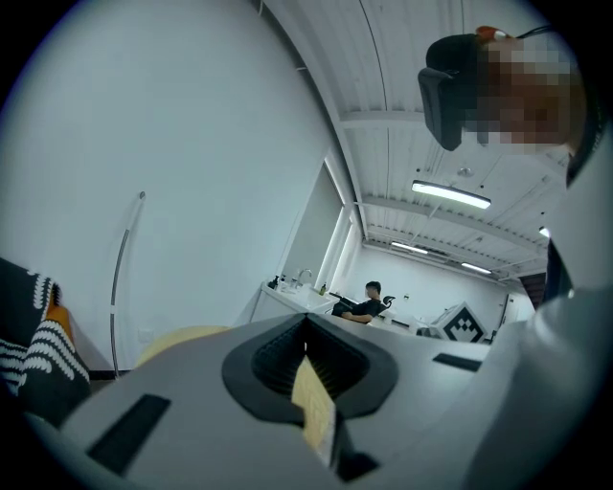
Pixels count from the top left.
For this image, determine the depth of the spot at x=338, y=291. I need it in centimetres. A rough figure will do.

374 cm

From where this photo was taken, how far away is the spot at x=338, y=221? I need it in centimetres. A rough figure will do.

270 cm

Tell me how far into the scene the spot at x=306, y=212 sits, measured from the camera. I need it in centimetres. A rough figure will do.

167 cm

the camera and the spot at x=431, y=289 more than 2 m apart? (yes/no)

yes

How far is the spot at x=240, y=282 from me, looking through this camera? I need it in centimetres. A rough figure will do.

97 cm

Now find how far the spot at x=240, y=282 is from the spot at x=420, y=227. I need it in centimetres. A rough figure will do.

354 cm

